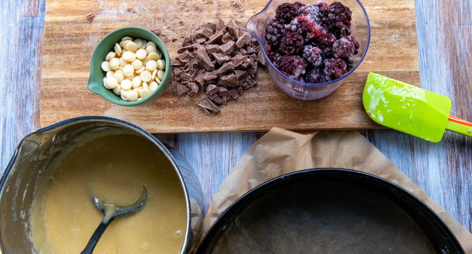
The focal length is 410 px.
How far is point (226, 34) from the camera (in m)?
0.447
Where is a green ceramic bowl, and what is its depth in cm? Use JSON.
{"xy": [108, 47], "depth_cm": 45.1}
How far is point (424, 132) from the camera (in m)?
0.446
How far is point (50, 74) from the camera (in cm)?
47.1
